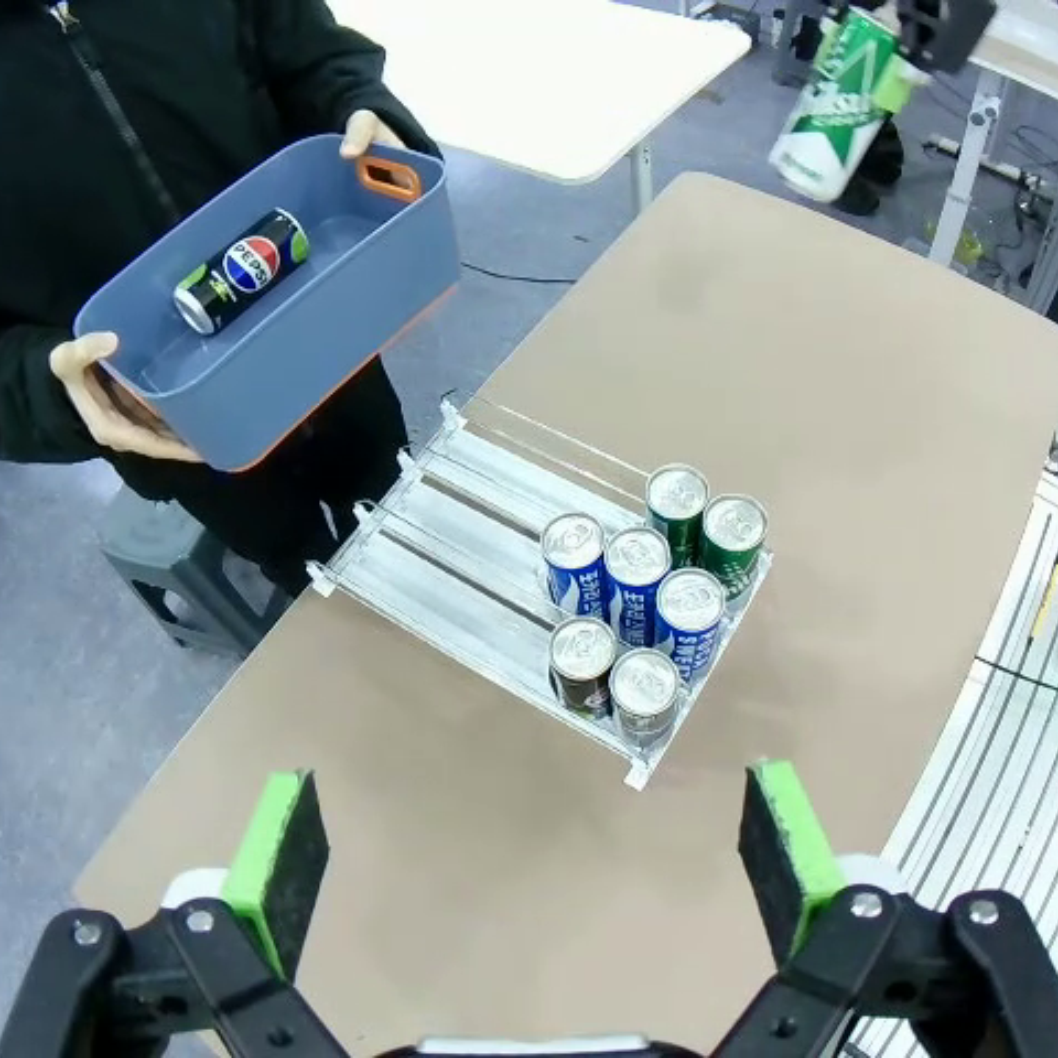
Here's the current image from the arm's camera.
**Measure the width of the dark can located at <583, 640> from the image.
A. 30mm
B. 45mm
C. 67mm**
B

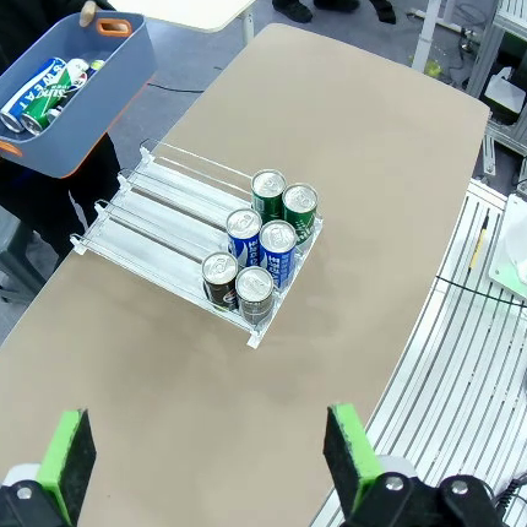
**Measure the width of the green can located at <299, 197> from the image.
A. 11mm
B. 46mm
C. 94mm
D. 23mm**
B

